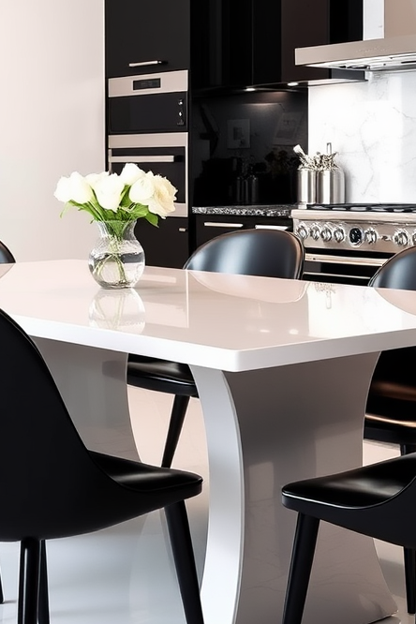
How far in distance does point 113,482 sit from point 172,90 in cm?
376

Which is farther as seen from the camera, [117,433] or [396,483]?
[117,433]

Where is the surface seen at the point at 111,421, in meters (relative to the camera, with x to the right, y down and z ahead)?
(-0.27, 0.30, 3.19)

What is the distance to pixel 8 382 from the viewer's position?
1750 mm

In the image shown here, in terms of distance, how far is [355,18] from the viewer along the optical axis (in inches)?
208

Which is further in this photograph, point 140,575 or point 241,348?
point 140,575

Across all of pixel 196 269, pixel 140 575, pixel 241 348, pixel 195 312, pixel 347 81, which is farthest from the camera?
pixel 347 81

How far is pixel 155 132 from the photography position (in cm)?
553

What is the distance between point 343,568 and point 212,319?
670 millimetres

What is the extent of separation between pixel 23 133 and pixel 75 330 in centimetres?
355

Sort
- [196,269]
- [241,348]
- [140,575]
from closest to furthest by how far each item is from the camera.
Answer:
1. [241,348]
2. [140,575]
3. [196,269]

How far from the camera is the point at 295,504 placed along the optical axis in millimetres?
1962

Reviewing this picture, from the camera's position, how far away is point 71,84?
18.4ft

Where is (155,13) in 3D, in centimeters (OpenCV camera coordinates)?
(-26, -146, 547)

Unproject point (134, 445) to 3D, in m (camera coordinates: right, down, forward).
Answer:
(-0.21, 0.38, 3.23)

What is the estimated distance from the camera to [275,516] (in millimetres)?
2286

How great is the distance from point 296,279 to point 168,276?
36 cm

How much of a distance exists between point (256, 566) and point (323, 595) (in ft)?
0.77

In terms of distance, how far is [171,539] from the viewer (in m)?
2.06

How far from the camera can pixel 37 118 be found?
5.47 m

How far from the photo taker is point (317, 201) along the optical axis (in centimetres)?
539

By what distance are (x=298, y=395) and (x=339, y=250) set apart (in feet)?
7.96

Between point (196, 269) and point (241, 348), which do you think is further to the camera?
point (196, 269)
